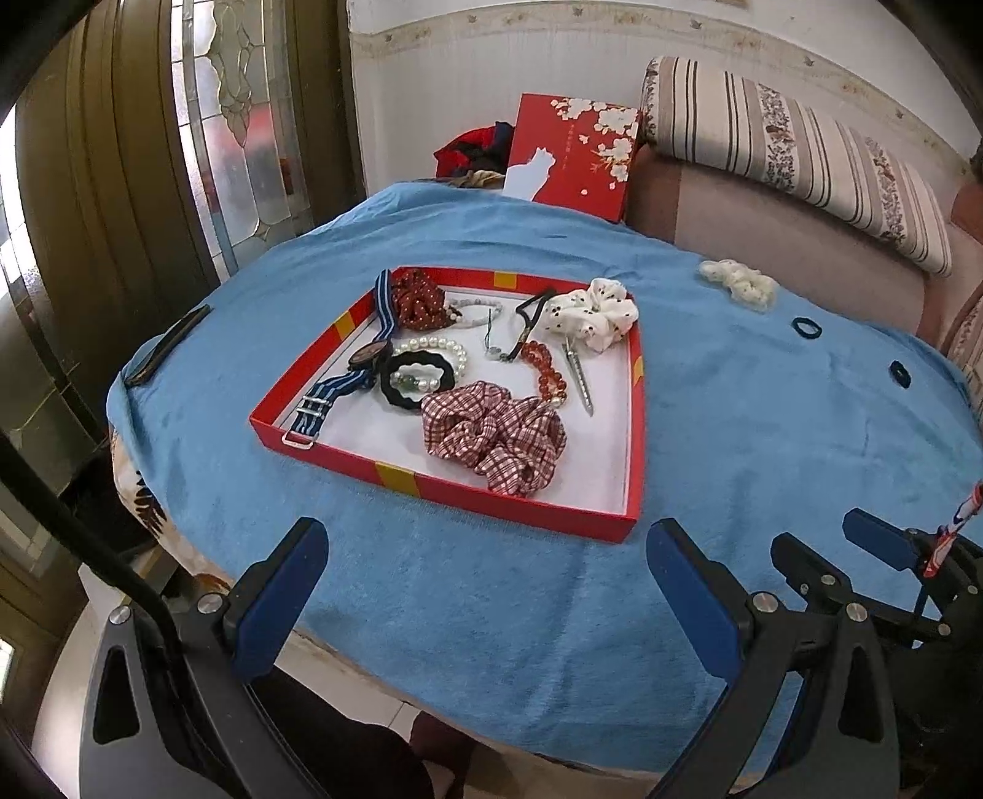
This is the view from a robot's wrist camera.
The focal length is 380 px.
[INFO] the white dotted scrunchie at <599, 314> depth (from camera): 30 cm
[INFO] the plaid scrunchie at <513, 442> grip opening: 9 cm
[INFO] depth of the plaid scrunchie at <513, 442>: 21 cm
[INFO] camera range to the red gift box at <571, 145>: 56 cm
